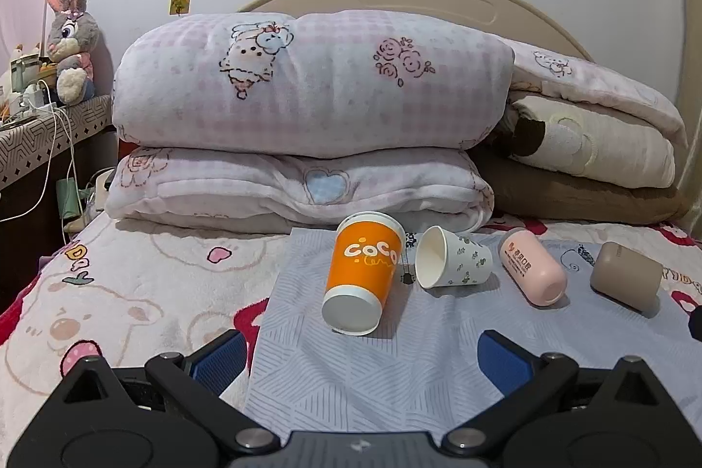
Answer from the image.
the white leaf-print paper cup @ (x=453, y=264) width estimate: 6 centimeters.
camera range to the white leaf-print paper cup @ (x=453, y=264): 40 centimeters.
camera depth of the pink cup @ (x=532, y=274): 41 centimeters.
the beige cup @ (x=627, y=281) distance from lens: 40 centimeters.
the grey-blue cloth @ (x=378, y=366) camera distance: 33 centimeters.
